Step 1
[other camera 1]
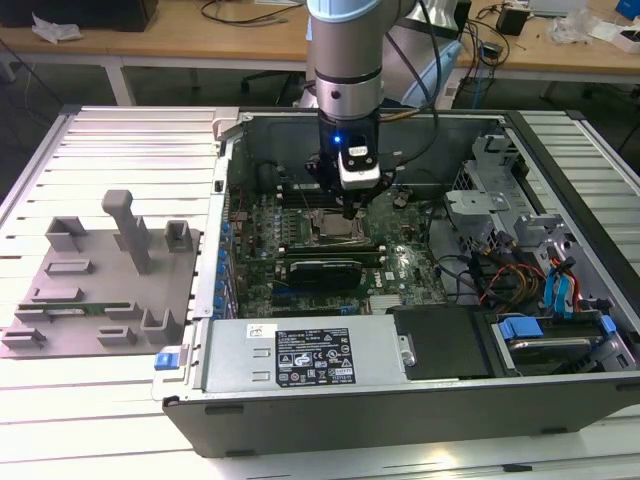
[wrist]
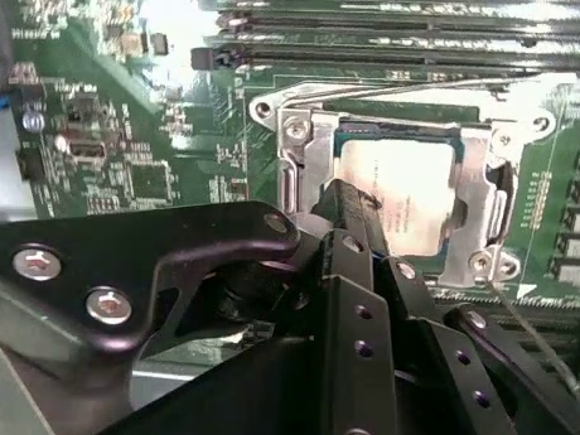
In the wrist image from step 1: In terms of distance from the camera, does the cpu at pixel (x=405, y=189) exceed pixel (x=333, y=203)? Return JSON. {"answer": true}
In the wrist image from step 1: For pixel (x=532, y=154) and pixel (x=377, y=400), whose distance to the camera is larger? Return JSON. {"answer": "pixel (x=532, y=154)"}
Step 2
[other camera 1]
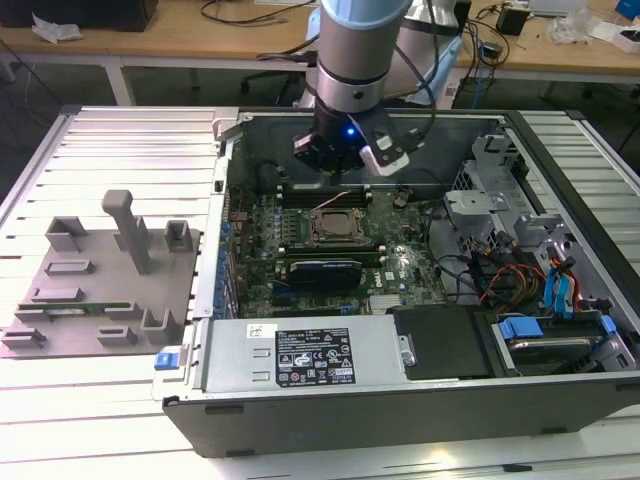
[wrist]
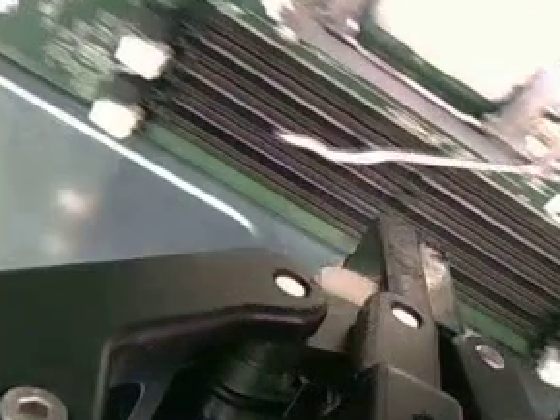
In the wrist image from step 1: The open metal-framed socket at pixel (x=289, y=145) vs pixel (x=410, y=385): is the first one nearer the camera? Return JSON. {"answer": false}
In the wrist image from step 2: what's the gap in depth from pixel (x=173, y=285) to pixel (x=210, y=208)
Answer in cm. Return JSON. {"answer_cm": 12.8}
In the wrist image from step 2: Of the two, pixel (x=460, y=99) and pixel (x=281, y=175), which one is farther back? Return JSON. {"answer": "pixel (x=281, y=175)"}
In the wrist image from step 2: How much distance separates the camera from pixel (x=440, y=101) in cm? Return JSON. {"answer_cm": 19.8}
